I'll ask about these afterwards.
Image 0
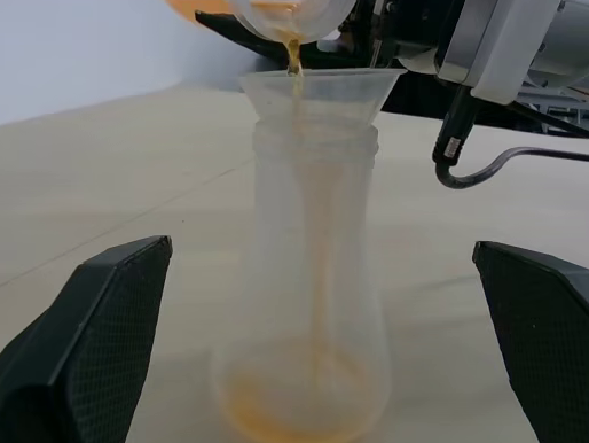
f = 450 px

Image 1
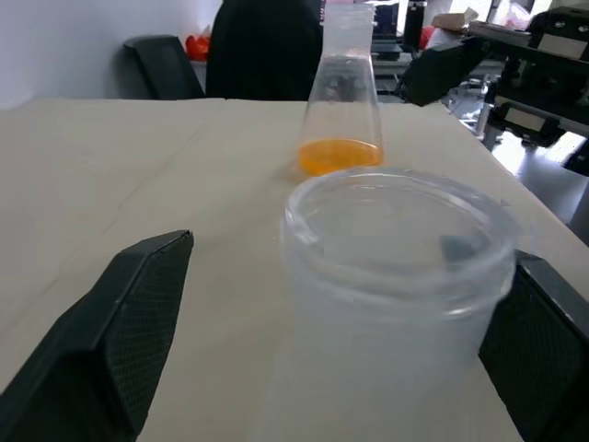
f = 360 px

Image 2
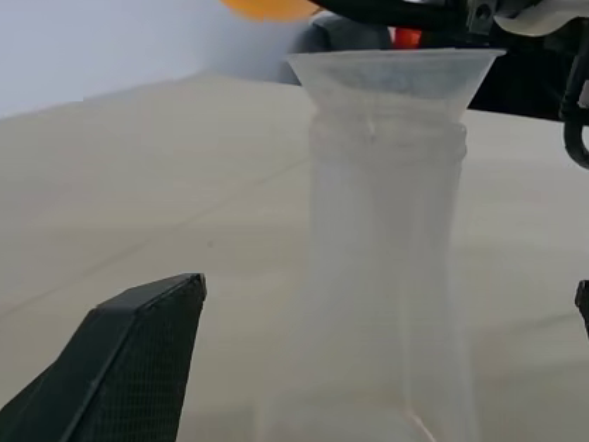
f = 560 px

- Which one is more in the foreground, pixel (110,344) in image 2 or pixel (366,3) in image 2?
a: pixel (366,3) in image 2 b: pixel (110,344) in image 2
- b
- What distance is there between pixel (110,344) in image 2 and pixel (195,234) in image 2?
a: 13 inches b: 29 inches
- a
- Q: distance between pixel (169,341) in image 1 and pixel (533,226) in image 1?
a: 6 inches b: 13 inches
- b
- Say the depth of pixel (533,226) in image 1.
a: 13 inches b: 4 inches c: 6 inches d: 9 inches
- a
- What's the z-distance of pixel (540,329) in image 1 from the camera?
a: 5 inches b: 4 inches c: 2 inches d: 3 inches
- d
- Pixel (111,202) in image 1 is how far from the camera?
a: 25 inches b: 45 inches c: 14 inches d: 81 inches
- c
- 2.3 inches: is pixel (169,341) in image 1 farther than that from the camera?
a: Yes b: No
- a
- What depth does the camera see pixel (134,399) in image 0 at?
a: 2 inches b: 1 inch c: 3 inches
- c
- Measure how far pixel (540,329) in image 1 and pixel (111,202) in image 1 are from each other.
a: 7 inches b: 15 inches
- b
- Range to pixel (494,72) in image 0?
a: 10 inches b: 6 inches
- b
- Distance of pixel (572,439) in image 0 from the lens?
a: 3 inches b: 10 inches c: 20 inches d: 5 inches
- a
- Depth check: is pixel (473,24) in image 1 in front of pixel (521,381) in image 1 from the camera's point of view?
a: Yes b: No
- b
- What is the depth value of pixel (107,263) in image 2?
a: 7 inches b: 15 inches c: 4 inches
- b
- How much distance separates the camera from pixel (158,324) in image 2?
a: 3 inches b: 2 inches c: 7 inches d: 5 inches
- a
